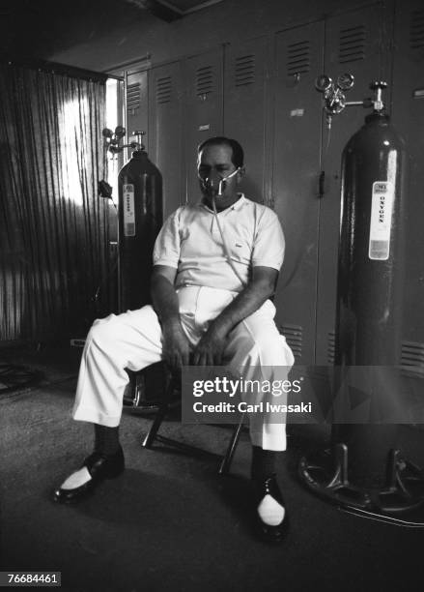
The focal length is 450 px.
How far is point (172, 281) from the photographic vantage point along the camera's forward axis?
218cm

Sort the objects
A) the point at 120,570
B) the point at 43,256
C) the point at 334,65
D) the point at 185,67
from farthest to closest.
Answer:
1. the point at 43,256
2. the point at 185,67
3. the point at 334,65
4. the point at 120,570

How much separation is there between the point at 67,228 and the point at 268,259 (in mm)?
2387

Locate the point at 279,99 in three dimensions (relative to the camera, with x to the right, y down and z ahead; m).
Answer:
(0.42, -1.22, 2.79)

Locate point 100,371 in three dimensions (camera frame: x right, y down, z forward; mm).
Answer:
(-437, 299, 1767)

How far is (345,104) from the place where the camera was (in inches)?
70.0

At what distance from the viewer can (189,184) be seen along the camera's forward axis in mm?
3270

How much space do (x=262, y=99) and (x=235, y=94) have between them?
21 cm

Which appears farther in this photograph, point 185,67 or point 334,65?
point 185,67

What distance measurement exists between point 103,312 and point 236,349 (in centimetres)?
256

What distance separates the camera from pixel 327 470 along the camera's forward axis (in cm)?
189

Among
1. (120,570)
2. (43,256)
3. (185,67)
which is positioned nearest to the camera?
(120,570)

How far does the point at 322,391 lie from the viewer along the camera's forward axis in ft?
9.32

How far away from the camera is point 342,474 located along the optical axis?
177 cm

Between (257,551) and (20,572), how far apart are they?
71 centimetres

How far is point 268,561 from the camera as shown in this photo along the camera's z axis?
1.40m

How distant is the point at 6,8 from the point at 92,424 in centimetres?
425

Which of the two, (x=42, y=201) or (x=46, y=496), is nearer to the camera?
(x=46, y=496)

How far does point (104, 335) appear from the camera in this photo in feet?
5.97

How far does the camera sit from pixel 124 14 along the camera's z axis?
381 cm

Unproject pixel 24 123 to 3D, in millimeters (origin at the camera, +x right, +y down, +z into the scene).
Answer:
(-1482, -1363, 3547)

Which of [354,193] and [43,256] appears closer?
[354,193]

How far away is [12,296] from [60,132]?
4.68 feet
